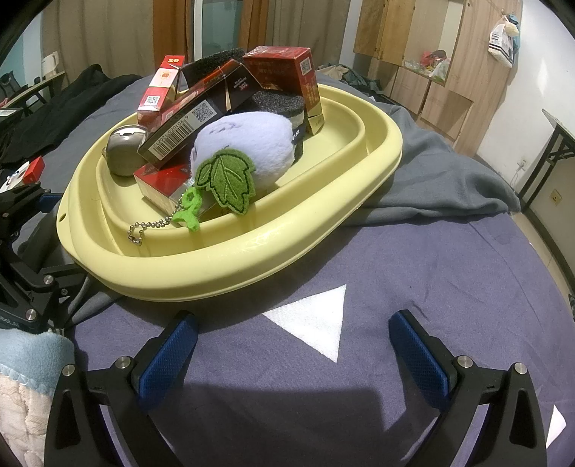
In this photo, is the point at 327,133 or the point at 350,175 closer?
the point at 350,175

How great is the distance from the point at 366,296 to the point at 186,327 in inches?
3.84

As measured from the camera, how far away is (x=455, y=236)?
15.0cm

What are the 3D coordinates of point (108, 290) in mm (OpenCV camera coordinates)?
(-113, 34, 111)

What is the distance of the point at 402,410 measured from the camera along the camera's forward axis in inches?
3.16

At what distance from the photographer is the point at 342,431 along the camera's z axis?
7.7 centimetres

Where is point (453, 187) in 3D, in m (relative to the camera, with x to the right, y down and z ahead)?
(0.137, -0.040, 0.154)

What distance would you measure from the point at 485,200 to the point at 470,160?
4.9cm

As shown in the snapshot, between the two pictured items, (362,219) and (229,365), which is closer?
(229,365)

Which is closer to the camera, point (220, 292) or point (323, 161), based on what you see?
point (220, 292)

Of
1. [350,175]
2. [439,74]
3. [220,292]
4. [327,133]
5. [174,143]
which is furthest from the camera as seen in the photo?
[439,74]

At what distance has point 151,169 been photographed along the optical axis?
0.499 ft

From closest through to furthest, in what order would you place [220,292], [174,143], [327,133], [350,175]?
1. [220,292]
2. [350,175]
3. [174,143]
4. [327,133]

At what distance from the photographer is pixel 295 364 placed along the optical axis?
10.0 cm

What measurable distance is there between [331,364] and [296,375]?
18mm

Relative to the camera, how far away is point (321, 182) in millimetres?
129

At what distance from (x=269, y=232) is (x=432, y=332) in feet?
0.350

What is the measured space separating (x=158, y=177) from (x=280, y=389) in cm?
15.6

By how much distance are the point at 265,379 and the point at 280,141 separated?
11.9cm

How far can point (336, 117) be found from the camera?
213mm

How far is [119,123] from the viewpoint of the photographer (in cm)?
18.7

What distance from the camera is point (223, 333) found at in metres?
0.108

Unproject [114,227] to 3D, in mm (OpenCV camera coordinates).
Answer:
(-106, -5, 114)
